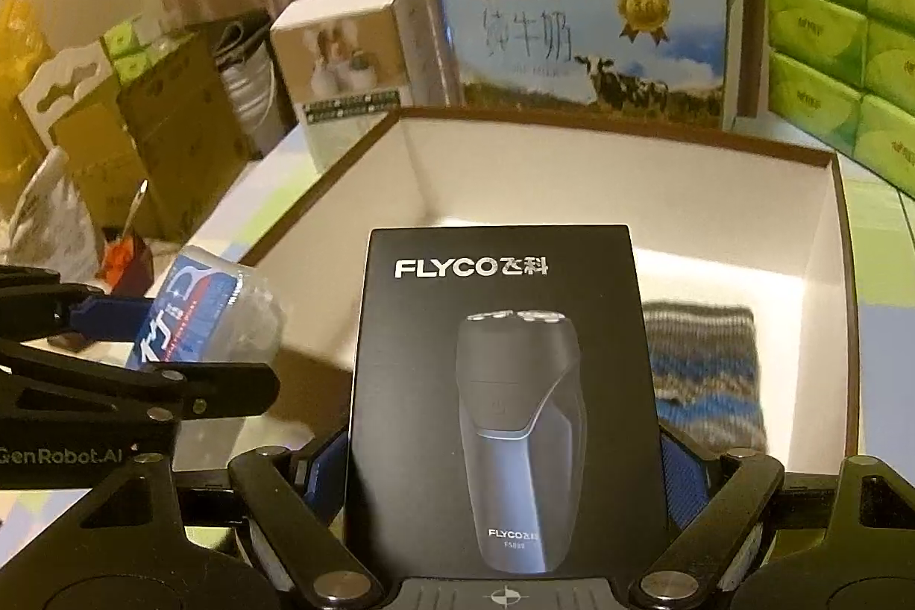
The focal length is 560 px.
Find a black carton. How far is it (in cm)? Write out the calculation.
Location: (504, 432)
Endpoints: (353, 404), (654, 404)
Size in the image = 654 - 353 = 301 px
True size: about 6.9 cm
Distance from the camera = focal length * true size / size in the image = 560 * 6.9 / 301 = 12.8 cm
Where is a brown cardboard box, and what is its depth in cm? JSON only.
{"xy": [168, 130], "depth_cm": 94.5}
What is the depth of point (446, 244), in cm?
14.9
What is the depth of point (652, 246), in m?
0.410
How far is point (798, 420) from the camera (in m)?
0.278
